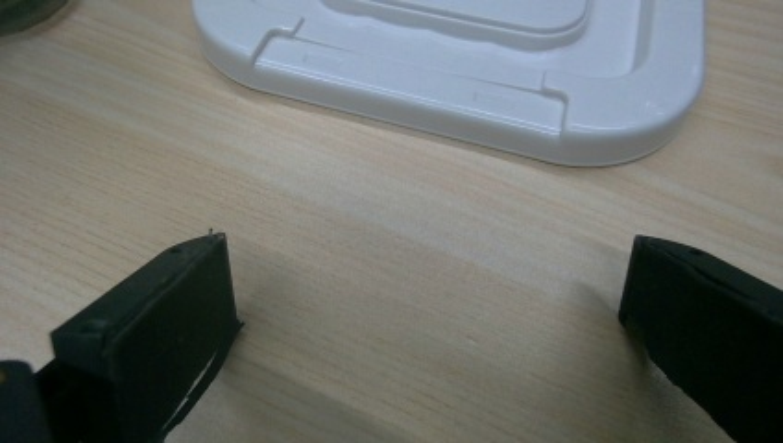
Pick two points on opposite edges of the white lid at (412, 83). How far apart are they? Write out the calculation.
Physical size ≈ 14.0 cm
Endpoints: (239, 83), (702, 83)
Size in the image = 702 - 239 = 463 px
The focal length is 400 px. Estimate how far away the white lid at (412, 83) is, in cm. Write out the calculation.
Distance from the camera = focal length × physical size / size in the image = 400 × 14.0 / 463 = 12.1 cm
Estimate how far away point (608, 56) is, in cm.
12.9
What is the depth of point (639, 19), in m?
0.135
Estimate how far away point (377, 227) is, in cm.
10.8
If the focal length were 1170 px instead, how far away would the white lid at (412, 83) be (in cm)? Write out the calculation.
Distance from the camera = focal length × physical size / size in the image = 1170 × 14.0 / 463 = 35.4 cm
